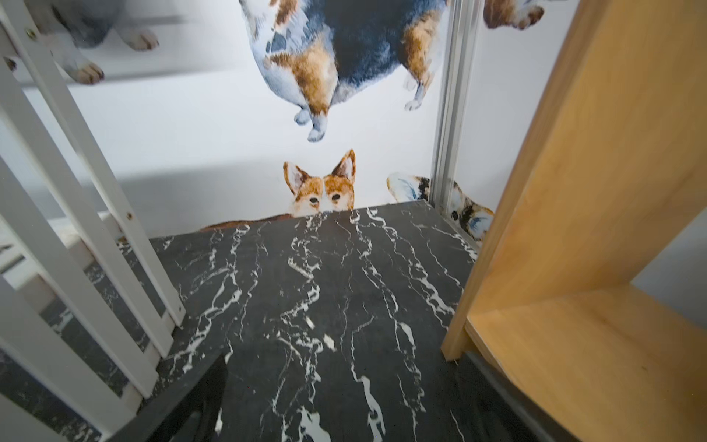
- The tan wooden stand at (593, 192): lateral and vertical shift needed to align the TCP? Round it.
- right: 0.14 metres, then up: 0.04 metres
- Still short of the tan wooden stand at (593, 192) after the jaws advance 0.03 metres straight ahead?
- yes
